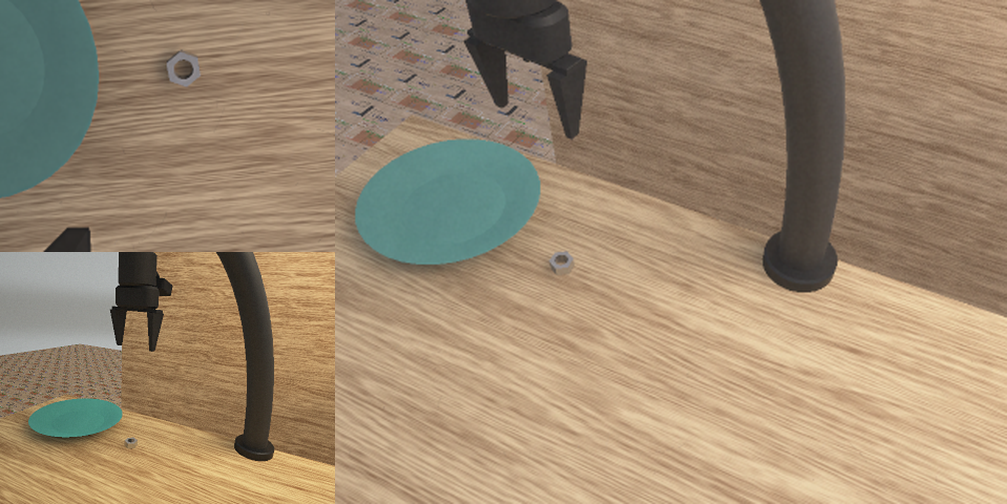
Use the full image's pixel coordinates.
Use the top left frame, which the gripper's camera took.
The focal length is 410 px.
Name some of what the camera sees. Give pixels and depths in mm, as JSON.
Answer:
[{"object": "nut", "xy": [181, 78], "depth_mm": 335}]

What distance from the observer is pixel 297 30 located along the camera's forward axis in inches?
12.92

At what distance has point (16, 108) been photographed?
1.176 ft

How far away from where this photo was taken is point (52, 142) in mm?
354

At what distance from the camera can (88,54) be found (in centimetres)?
32.2

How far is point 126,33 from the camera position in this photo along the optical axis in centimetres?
33.7

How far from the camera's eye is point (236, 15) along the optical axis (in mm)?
327

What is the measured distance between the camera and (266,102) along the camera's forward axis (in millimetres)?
349

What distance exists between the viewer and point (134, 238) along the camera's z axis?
0.400 meters
